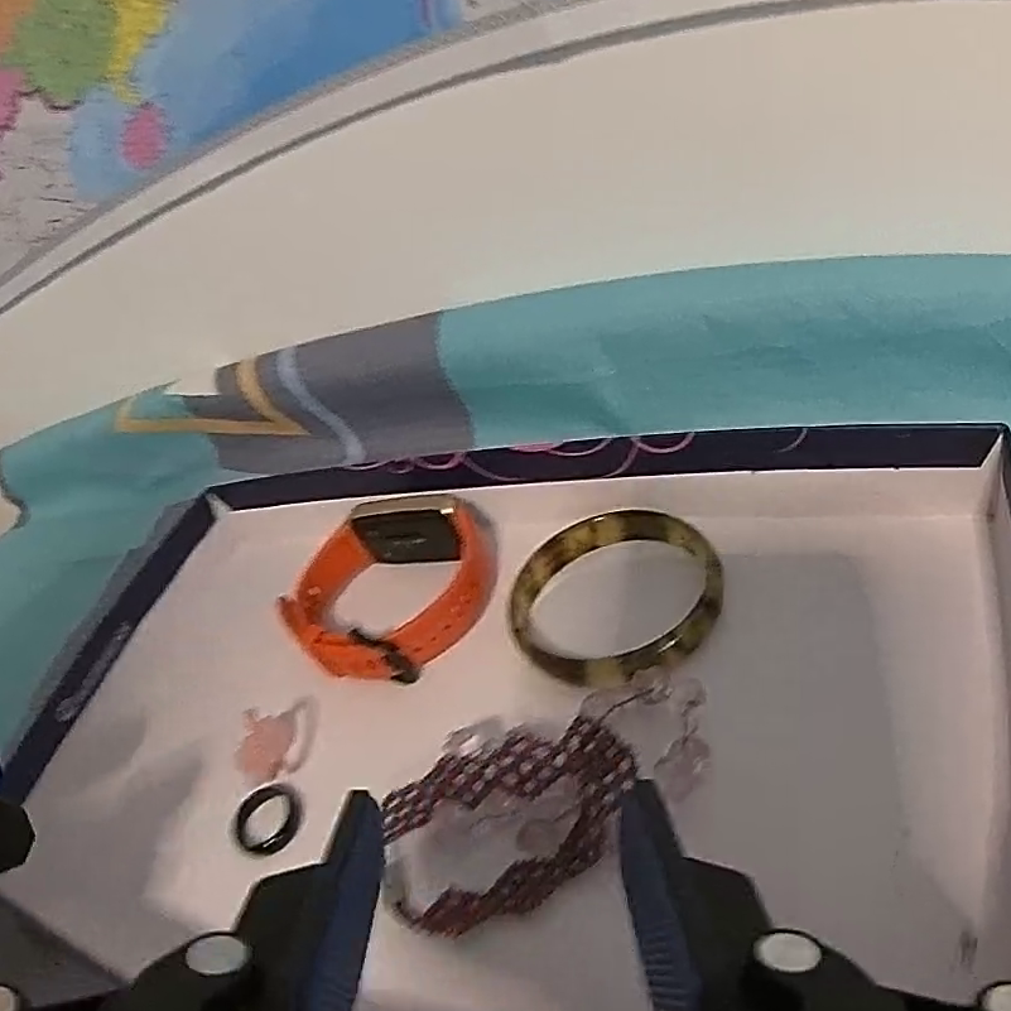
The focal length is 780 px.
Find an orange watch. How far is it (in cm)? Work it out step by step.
Position in the image: (390, 529)
Endpoints: (317, 663), (470, 510)
Apparent size = sqrt((470 - 317)^2 + (663 - 510)^2) = 216 px
Physical size ≈ 6.6 cm
Distance from the camera = focal length * physical size / apparent size = 780 * 6.6 / 216 = 23.8 cm
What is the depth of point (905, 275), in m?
0.22
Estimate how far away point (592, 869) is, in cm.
16.7
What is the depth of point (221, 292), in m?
0.35
